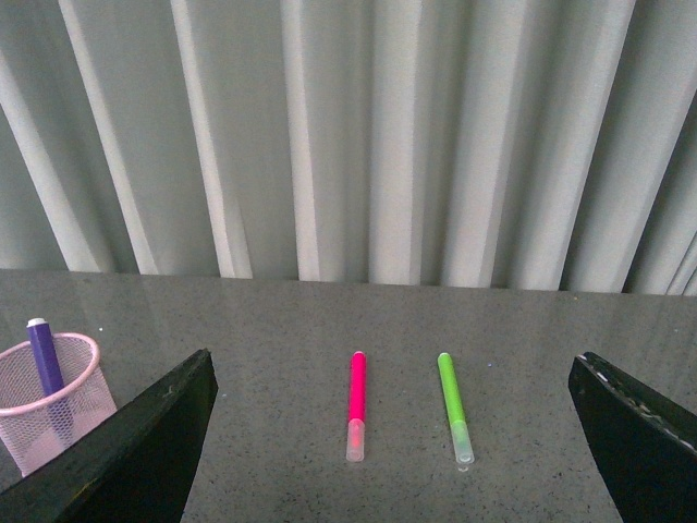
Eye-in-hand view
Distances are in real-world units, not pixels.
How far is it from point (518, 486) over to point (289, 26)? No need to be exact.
The 3D distance between point (518, 486) and point (289, 26) comes to 20 inches.
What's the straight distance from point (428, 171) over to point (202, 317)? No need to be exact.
The estimated distance from point (202, 317) to point (428, 171) is 14 inches.
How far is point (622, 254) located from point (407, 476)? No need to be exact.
The 3D distance between point (622, 254) and point (407, 476) comes to 17 inches.
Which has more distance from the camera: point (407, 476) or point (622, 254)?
Checking point (622, 254) against point (407, 476), the farther from the camera turns out to be point (622, 254).
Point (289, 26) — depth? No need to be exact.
In camera coordinates, point (289, 26) has a depth of 18 inches.
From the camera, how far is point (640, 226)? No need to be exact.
Seen from the camera, point (640, 226) lies at a depth of 22 inches.
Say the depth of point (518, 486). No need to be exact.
The camera is separated from point (518, 486) by 14 inches.
